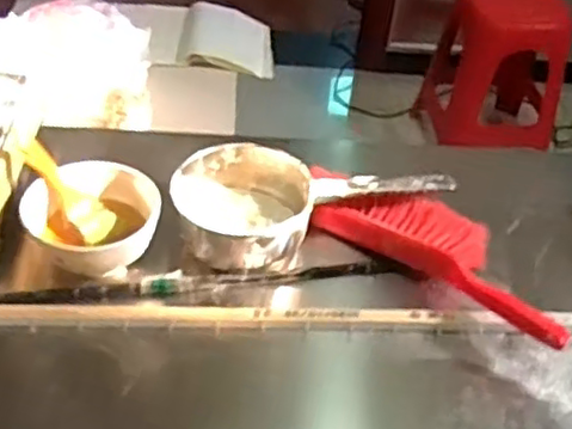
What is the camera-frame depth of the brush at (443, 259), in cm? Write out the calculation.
Opposite edges: (314, 209), (570, 338)
Actual size across the line of sight ≈ 34.5 cm
Apparent size = √((570 − 314)² + (338 − 209)²) = 287 px
Focal length ≈ 750 px
Depth = focal length × actual size ÷ apparent size = 750 × 34.5 ÷ 287 = 90.2 cm
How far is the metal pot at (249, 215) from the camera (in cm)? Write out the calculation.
Opposite edges: (171, 205), (313, 205)
Actual size across the line of sight ≈ 17.4 cm
Apparent size = 313 − 171 = 142 px
Depth = focal length × actual size ÷ apparent size = 750 × 17.4 ÷ 142 = 91.9 cm
